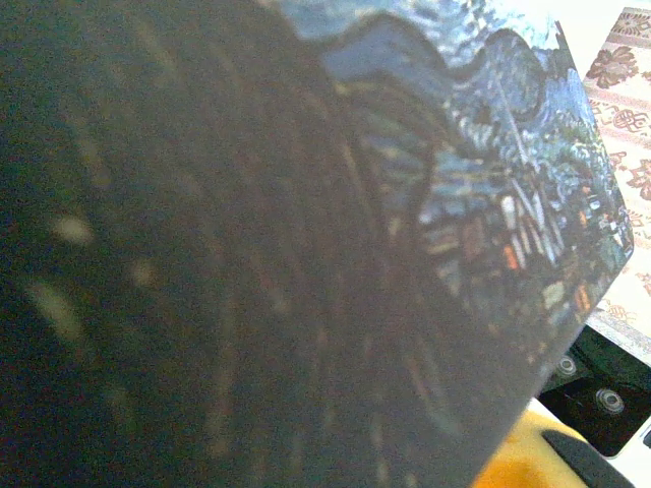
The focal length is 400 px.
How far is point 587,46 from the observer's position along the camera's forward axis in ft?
1.719

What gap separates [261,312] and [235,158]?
0.017 metres

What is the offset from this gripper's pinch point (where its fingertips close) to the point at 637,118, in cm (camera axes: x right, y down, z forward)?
(48.5, -23.3, 52.5)

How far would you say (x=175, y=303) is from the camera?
0.127 ft

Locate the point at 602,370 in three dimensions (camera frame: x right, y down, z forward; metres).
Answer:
(0.105, 0.048, 0.150)

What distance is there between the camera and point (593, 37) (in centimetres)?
52.0

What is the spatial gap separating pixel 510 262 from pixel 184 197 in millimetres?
49

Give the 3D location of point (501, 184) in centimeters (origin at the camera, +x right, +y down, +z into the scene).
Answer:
(2.8, -1.0, 6.5)

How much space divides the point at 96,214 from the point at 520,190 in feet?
0.207

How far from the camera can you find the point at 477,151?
0.206 feet

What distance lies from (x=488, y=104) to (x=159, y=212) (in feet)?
0.185

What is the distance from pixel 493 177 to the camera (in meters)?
0.064

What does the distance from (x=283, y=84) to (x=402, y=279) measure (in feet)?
0.091

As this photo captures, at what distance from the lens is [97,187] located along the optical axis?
37 millimetres

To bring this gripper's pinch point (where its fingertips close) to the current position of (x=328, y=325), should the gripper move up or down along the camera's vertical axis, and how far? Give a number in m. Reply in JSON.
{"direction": "up", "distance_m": 0.025}

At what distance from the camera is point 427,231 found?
0.176 feet

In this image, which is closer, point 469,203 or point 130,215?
point 130,215

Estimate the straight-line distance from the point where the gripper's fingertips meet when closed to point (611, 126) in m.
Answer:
0.744

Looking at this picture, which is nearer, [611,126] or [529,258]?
[529,258]

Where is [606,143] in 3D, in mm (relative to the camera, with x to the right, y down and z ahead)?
(453, -164, 639)

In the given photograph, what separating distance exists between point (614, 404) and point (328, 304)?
158 mm

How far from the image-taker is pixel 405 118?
0.182ft

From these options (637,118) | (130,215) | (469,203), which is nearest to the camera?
(130,215)

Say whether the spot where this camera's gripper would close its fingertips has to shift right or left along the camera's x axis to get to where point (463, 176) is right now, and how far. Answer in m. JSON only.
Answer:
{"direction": "right", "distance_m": 0.018}

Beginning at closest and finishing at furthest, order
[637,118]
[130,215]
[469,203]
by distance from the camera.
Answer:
[130,215]
[469,203]
[637,118]

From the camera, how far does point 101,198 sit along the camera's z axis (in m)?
0.037

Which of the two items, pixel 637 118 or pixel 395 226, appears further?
pixel 637 118
